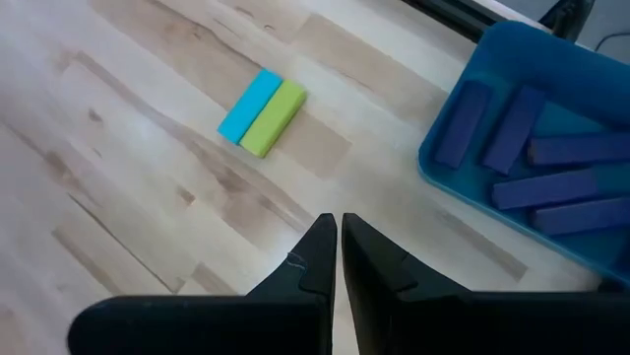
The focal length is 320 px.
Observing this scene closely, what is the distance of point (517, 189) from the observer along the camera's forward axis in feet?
0.838

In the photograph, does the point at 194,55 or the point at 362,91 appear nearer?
the point at 362,91

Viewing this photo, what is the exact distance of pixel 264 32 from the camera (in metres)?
0.326

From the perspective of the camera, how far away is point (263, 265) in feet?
0.982

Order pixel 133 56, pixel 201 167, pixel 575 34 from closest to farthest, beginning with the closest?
pixel 575 34
pixel 201 167
pixel 133 56

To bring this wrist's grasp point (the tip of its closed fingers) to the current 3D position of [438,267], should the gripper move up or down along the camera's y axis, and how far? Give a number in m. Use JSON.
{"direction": "down", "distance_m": 0.061}

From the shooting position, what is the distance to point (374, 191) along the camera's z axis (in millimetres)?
290

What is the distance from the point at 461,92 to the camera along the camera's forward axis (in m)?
0.274

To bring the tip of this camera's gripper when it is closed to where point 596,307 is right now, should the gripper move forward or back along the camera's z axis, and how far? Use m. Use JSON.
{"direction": "back", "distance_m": 0.074}

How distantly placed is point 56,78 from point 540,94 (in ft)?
1.625

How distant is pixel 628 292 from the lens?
235 mm

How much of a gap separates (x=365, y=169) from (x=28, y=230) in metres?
0.369

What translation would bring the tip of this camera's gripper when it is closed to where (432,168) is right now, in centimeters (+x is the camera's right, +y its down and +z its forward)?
(9.4, -2.4, 17.1)

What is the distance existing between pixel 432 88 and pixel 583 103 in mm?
116

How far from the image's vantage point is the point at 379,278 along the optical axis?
0.068 m

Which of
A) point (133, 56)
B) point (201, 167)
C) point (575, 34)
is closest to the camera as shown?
point (575, 34)

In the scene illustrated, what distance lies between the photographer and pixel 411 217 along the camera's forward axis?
28.2cm

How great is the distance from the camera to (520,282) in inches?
10.30

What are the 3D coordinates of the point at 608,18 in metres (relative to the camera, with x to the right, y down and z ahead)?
(0.253, -0.134, 0.272)

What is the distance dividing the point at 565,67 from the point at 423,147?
0.382 feet

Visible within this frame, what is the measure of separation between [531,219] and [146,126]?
0.373 meters

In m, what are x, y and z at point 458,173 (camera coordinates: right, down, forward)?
(0.126, -0.002, 0.277)

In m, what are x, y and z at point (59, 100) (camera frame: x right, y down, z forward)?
(-0.288, -0.085, 0.359)

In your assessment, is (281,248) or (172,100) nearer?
(281,248)

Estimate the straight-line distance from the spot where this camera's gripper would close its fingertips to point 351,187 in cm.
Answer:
18.7

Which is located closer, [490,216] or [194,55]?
[490,216]

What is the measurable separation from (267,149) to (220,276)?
0.424ft
